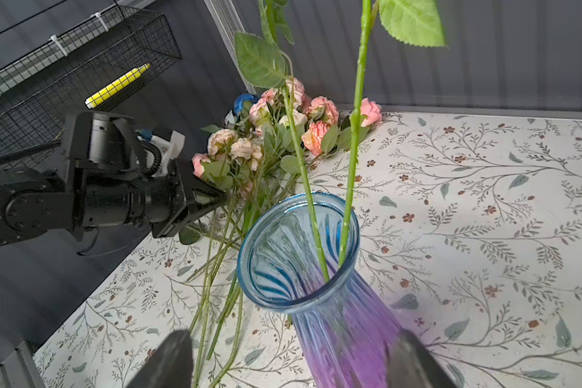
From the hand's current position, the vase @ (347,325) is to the right.
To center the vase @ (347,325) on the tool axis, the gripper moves 2 inches to the right and 6 inches down.
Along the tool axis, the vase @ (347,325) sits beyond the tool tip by 5 inches.
